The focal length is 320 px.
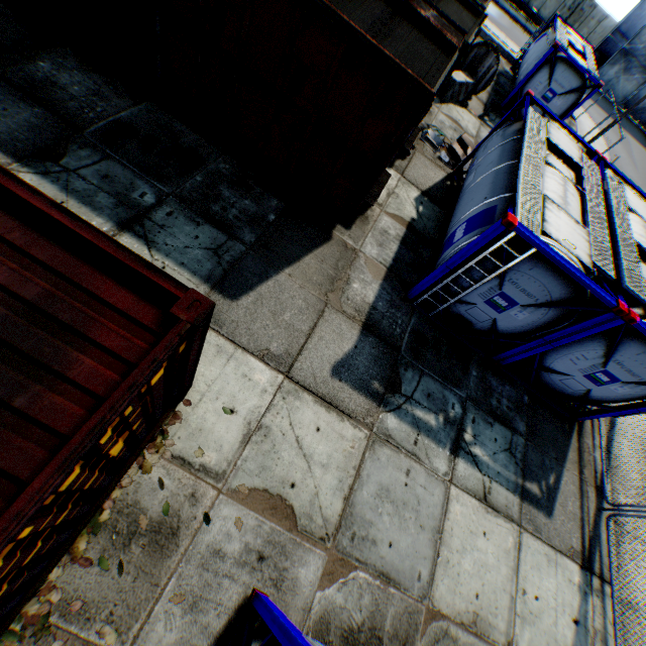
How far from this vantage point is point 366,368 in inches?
269

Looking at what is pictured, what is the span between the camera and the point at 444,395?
24.3 ft

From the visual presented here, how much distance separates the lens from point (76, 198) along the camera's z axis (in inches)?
227

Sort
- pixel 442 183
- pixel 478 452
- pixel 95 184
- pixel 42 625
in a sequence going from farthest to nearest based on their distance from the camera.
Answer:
1. pixel 442 183
2. pixel 478 452
3. pixel 95 184
4. pixel 42 625

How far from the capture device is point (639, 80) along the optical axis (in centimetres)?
2981

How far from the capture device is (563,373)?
25.6ft

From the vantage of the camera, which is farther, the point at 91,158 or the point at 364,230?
the point at 364,230

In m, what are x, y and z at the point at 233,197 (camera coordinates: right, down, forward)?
(-2.00, -2.82, 7.25)

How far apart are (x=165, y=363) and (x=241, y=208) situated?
17.3ft

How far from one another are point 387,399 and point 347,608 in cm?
342

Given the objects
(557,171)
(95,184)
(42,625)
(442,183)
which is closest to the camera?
(42,625)

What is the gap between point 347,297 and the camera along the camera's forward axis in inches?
292

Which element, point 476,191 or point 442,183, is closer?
point 476,191

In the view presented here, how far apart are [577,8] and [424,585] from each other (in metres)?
44.3

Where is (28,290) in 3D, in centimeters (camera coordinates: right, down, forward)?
(-216, -24, 237)

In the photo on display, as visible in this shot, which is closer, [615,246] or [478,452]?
[478,452]

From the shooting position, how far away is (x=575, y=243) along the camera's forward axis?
21.3 feet

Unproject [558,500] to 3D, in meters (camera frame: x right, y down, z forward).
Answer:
(5.48, 4.12, 7.50)

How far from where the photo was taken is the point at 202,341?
3.42 m

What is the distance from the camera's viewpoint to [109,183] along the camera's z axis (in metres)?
6.16

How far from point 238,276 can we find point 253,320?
1.00 meters

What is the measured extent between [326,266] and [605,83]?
1637 inches

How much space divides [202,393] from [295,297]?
105 inches
